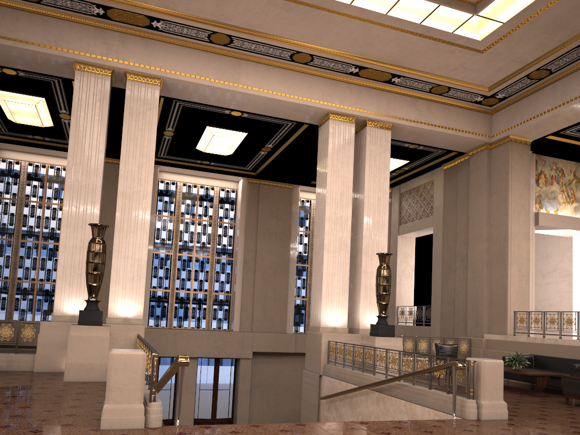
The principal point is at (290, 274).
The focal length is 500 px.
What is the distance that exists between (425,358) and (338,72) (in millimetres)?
7513

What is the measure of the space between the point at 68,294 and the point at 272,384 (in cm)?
1004

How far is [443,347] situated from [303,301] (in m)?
8.45

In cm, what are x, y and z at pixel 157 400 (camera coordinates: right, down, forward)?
(-149, 142, 562)

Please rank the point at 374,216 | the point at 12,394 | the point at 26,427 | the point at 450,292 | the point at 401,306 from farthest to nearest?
the point at 401,306
the point at 450,292
the point at 374,216
the point at 12,394
the point at 26,427

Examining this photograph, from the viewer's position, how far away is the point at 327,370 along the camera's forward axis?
1124 cm

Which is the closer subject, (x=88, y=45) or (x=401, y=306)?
(x=88, y=45)

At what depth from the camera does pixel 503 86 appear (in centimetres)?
1239

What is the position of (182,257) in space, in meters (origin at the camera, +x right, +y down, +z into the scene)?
(-3.92, -0.61, 18.15)

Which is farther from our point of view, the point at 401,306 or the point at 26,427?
the point at 401,306

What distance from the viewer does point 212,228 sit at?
1856cm

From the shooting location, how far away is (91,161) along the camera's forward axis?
10378 millimetres

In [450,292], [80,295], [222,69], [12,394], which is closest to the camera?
[12,394]

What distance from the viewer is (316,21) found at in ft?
33.4

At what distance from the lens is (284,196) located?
18925 millimetres

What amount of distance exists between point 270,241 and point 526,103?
951 cm

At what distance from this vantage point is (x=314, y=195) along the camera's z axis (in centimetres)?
2001

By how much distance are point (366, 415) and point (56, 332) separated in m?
6.16

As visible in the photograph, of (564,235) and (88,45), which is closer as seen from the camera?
(88,45)

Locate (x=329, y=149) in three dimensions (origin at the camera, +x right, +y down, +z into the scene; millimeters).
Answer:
(978, -3062, 12226)

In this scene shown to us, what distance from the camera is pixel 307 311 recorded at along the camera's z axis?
19607 mm

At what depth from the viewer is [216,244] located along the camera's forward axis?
61.0 ft

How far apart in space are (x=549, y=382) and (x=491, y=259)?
4394 mm
